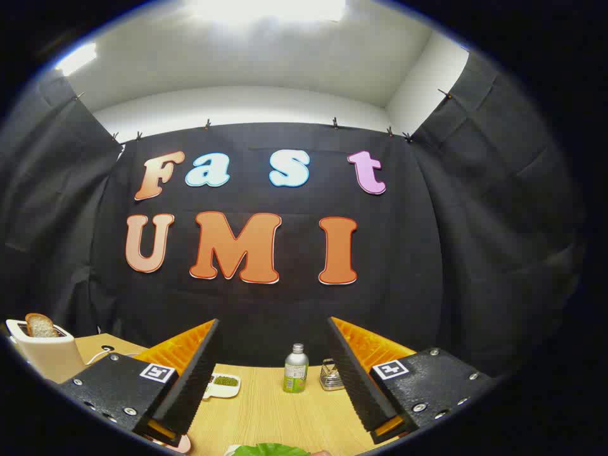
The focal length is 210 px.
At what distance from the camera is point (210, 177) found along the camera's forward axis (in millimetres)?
897

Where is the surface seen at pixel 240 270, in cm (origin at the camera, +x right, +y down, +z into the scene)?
(-23.8, 18.5, 75.3)

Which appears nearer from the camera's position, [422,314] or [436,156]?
[422,314]

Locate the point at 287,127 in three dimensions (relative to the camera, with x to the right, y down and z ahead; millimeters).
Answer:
(-72, -659, 1059)

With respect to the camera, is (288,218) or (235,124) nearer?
(288,218)

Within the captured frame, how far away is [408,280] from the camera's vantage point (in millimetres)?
790

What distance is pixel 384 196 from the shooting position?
36.77 inches

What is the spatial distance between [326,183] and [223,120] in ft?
3.072

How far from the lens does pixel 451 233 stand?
0.779 m

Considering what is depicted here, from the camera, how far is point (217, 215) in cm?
82.3

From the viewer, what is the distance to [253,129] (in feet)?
3.402

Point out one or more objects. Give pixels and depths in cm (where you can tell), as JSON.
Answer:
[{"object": "metal rack", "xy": [330, 375], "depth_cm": 39.5}, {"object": "small bottle", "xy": [295, 368], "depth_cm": 38.0}, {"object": "toaster", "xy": [47, 351]}, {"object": "wooden table", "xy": [268, 412]}, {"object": "leafy greens", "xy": [268, 451]}]

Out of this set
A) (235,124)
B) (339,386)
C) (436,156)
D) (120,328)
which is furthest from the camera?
(235,124)

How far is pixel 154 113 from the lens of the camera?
1.170 meters

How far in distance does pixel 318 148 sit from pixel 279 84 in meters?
1.228

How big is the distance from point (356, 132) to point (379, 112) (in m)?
0.876

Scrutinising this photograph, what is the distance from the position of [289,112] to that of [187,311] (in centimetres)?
158.2

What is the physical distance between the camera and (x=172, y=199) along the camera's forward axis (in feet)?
2.773
